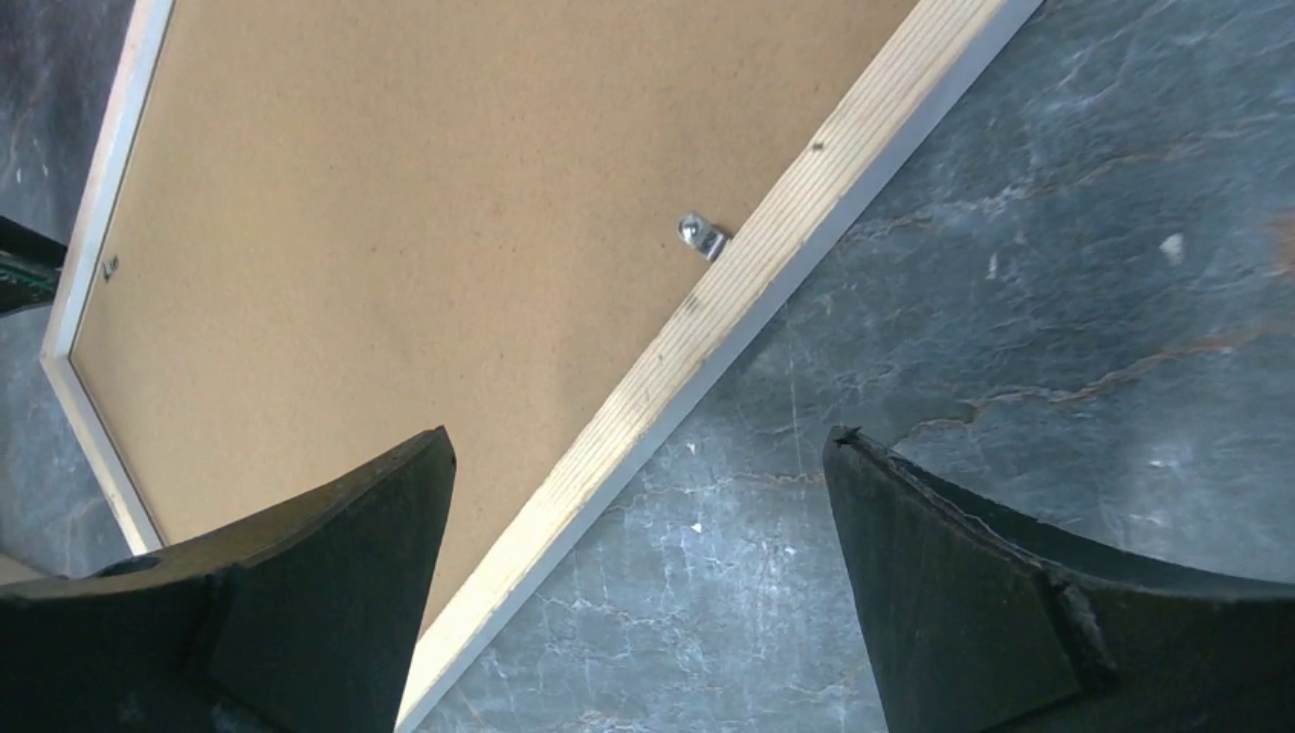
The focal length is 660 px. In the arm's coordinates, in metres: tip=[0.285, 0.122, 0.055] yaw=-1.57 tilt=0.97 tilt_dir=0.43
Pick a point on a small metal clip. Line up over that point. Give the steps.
Small metal clip: at (703, 237)
Spot straight below the gripper: (725, 420)
Offset right in the image: about -0.006 m
Offset up in the image: about 0.053 m
Image right, in the arm's axes = (cos(yaw), sin(yaw)) = (cos(-1.57), sin(-1.57)) = (0.001, -1.000)
Image up, in the arm's axes = (-sin(yaw), cos(yaw)) = (1.000, 0.001)
Move = offset right * image right + offset up * image up = -0.006 * (0.001, -1.000) + 0.053 * (1.000, 0.001) = (0.053, 0.006) m
Goal = tip + move = (0.285, 0.122) + (0.053, 0.006) = (0.338, 0.128) m
Distance to move = sqrt(0.053^2 + 0.006^2) = 0.053 m
Already lined up (within 0.02 m)? 0.053 >= 0.02, so no
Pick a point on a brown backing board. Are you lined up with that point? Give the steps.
Brown backing board: at (420, 168)
Spot straight below the gripper: (725, 420)
Offset right in the image: about -0.123 m
Offset up in the image: about 0.088 m
Image right, in the arm's axes = (cos(yaw), sin(yaw)) = (cos(-1.57), sin(-1.57)) = (0.001, -1.000)
Image up, in the arm's axes = (-sin(yaw), cos(yaw)) = (1.000, 0.001)
Move = offset right * image right + offset up * image up = -0.123 * (0.001, -1.000) + 0.088 * (1.000, 0.001) = (0.088, 0.123) m
Goal = tip + move = (0.285, 0.122) + (0.088, 0.123) = (0.373, 0.245) m
Distance to move = sqrt(0.088^2 + 0.123^2) = 0.151 m
Lined up (within 0.02 m)? 0.151 >= 0.02, so no
